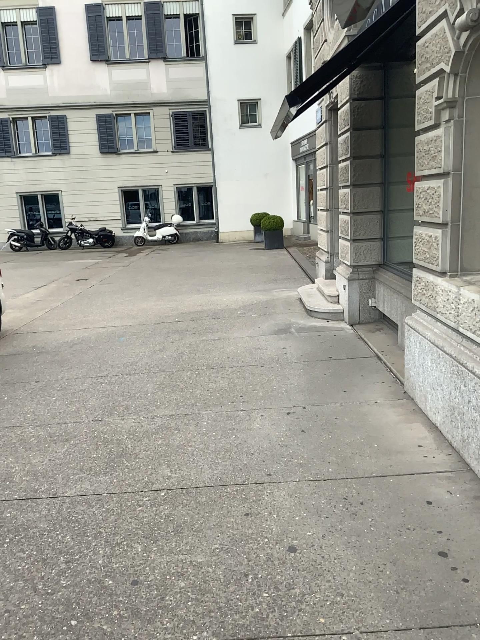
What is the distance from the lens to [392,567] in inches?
92.8

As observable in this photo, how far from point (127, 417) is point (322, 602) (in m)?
2.42

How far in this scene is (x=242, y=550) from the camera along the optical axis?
2547 millimetres

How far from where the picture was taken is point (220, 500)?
2.98 metres

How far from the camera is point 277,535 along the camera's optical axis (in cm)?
264

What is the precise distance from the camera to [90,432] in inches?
157

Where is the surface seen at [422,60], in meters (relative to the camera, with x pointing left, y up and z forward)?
(-1.30, 1.79, 3.78)

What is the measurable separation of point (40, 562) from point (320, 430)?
1.98 meters

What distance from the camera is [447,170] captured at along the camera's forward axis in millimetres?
3381

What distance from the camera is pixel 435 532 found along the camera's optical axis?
8.44ft

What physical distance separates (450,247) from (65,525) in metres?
2.85

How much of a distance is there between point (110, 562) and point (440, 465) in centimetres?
195

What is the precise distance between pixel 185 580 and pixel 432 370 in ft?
7.22

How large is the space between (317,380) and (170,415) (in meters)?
1.38

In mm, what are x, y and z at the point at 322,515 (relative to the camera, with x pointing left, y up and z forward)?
(-434, -1050, 2775)

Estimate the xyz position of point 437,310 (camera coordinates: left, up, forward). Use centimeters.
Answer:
(-133, 2, 359)

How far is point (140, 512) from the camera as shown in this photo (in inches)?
114

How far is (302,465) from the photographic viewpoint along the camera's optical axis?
3297mm
